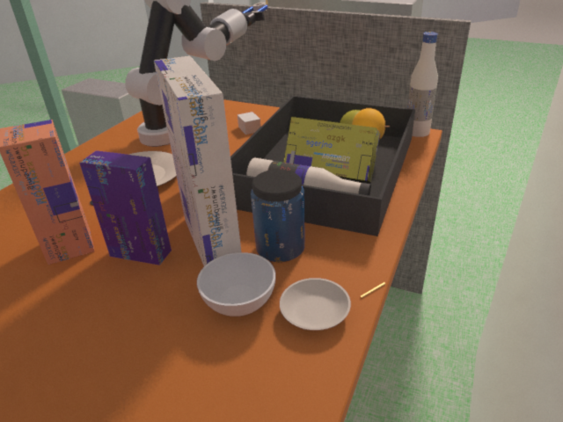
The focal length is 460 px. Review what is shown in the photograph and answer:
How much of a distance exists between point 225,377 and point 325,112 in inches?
28.91

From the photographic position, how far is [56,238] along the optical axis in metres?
0.736

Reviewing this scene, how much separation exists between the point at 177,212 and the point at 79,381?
0.361 meters

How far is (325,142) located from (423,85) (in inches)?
12.07

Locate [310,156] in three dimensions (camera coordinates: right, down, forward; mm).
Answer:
(58, -108, 898)

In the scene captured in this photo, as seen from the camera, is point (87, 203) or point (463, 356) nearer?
point (87, 203)

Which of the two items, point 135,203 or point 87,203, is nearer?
point 135,203

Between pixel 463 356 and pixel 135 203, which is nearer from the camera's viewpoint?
pixel 135 203

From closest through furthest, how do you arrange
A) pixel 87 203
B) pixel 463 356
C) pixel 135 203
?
1. pixel 135 203
2. pixel 87 203
3. pixel 463 356

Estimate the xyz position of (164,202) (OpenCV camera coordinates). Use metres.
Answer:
(-0.221, -0.016, 0.890)

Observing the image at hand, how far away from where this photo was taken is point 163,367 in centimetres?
57.7

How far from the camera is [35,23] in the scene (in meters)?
1.895

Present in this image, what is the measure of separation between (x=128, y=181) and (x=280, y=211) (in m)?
0.215

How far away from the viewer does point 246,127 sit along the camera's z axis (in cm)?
112.3

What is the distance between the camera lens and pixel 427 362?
4.745 ft

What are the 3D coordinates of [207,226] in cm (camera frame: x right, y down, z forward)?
(-10.3, 2.1, 65.0)

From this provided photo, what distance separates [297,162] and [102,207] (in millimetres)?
373

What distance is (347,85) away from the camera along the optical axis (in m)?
1.384

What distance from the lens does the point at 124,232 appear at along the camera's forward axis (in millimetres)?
719

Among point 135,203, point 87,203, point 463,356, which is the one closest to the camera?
point 135,203

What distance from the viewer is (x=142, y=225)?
0.698 metres

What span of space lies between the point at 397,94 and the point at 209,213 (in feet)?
2.922

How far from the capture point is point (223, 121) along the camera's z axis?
57.8 cm
